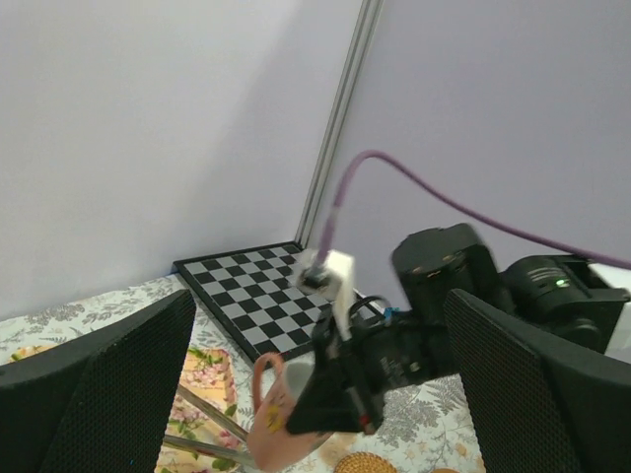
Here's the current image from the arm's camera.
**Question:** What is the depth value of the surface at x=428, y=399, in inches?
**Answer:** 28.6 in

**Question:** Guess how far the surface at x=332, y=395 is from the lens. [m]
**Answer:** 0.371 m

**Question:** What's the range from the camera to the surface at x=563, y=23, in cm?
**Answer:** 68.4 cm

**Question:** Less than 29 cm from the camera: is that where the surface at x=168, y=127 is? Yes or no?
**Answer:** No

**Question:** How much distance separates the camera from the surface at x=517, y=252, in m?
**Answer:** 0.796 m

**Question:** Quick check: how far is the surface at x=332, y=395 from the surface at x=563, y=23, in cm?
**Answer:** 70.3 cm

